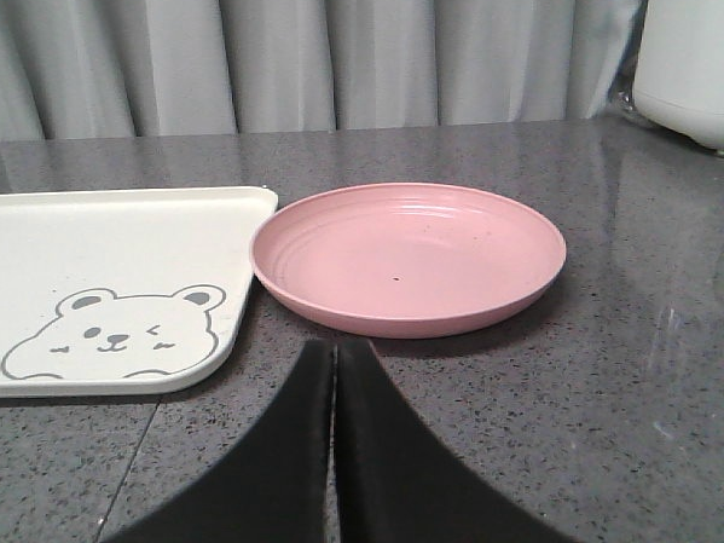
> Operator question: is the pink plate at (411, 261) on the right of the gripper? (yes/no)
Yes
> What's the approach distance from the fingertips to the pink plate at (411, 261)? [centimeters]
26.5 centimeters
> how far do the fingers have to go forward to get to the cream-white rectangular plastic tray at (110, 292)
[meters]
0.248 meters
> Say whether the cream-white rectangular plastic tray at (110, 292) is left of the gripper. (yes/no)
Yes
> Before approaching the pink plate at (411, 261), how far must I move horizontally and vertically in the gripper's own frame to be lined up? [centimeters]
5.4 centimeters to the right / 9.0 centimeters down
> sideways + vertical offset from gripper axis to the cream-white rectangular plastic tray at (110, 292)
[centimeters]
14.2 centimeters to the left / 10.2 centimeters down
